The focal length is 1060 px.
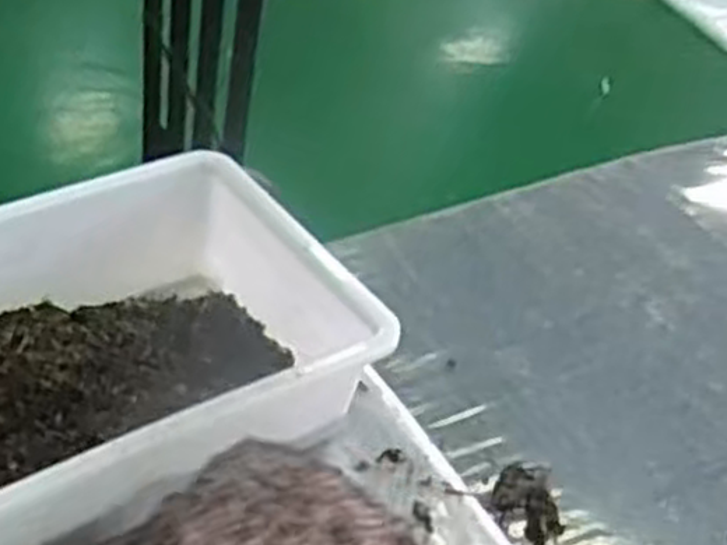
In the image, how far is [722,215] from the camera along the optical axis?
3.894 ft

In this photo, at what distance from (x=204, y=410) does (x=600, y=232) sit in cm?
61.8

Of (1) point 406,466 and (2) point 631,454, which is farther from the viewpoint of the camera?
(2) point 631,454

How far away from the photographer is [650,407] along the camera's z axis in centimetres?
98.0

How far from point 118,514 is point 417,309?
0.438m

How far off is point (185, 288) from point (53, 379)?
0.578 ft

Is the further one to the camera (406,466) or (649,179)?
(649,179)

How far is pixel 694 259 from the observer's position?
1.135 metres

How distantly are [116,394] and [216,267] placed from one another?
17.6cm

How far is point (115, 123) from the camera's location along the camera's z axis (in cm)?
252.9

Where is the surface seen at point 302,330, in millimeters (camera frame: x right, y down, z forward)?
(-48, 45, 828)

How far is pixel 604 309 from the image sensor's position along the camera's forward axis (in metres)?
1.063

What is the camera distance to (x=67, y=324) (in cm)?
80.7

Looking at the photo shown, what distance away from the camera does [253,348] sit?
83.5 centimetres

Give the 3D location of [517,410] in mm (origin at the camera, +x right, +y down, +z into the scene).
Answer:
(137, 122, 948)

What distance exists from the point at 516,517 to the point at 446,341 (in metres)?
0.203

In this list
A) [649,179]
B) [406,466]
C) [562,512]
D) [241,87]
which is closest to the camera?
[406,466]

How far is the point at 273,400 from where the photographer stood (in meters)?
0.675

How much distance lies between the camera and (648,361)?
102.0cm

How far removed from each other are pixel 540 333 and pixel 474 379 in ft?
0.306

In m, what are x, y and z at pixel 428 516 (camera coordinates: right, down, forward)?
(0.046, 0.172, 0.745)

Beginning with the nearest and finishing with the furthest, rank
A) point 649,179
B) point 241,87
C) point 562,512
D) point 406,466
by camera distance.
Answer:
1. point 406,466
2. point 562,512
3. point 649,179
4. point 241,87

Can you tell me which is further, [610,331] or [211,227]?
[610,331]
